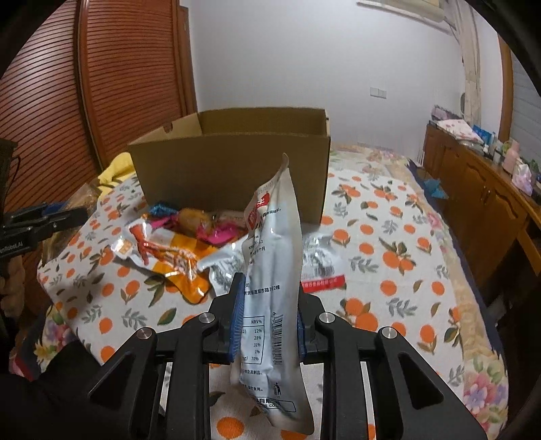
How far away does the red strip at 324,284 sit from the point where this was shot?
203 millimetres

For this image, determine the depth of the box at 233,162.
247 millimetres

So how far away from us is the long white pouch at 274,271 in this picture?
90 millimetres

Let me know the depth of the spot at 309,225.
280 millimetres

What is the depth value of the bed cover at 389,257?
224 millimetres

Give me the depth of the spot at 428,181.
1344 millimetres

